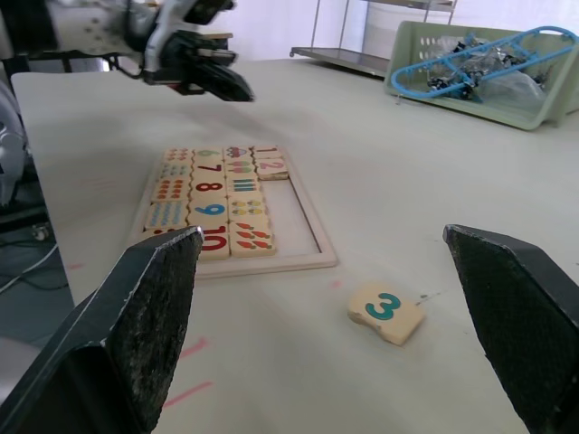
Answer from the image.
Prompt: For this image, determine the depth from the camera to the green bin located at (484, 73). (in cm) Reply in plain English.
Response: Looks like 56.3 centimeters.

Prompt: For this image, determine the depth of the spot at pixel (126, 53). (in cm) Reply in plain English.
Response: Looks like 39.8 centimeters.

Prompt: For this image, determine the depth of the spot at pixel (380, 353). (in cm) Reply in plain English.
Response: Looks like 16.9 centimeters.

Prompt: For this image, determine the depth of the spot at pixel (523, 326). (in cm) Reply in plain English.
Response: Looks like 6.8 centimeters.

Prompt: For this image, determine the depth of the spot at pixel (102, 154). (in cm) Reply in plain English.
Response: Looks like 35.7 centimeters.

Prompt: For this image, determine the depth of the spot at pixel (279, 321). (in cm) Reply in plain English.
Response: Looks like 18.4 centimeters.

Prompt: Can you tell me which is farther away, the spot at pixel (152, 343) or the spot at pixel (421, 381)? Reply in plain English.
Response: The spot at pixel (421, 381), it's more distant.

